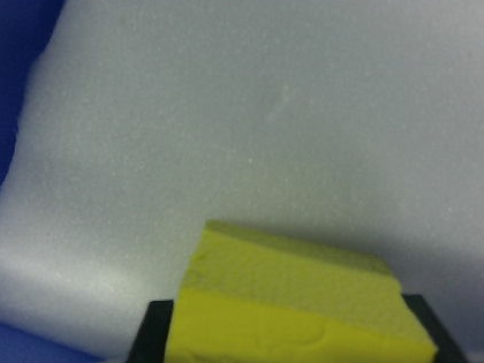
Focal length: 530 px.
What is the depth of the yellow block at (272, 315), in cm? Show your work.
Actual size ≈ 5.7 cm
Edge pixels: (173, 315), (411, 315)
Apparent size = 411 - 173 = 238 px
Distance = focal length × actual size / apparent size = 530 × 5.7 / 238 = 12.7 cm
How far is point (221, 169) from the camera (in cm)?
17.8
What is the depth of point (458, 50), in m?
0.171
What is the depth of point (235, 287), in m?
0.125
